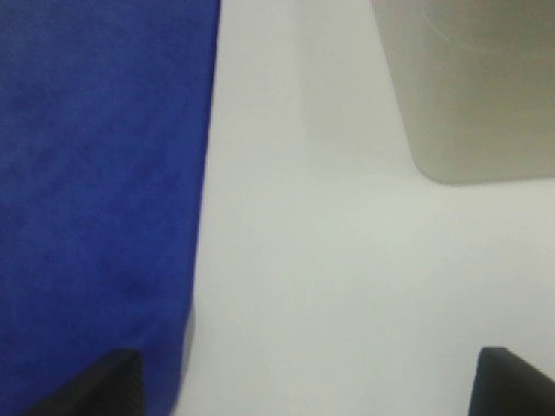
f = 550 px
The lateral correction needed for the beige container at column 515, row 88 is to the right.
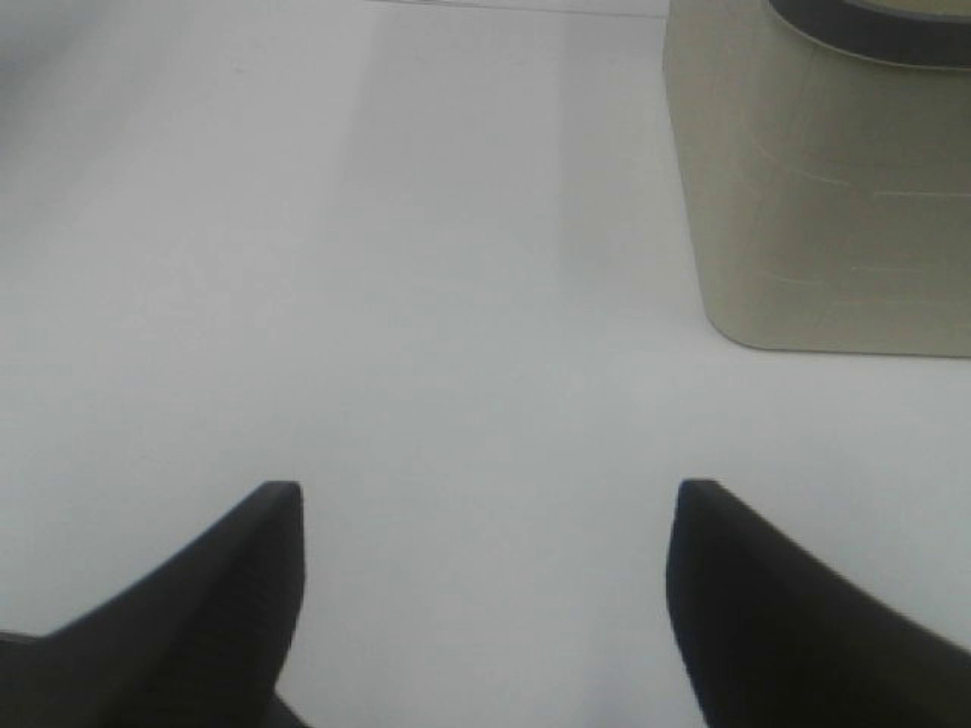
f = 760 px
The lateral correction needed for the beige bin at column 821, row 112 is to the right.
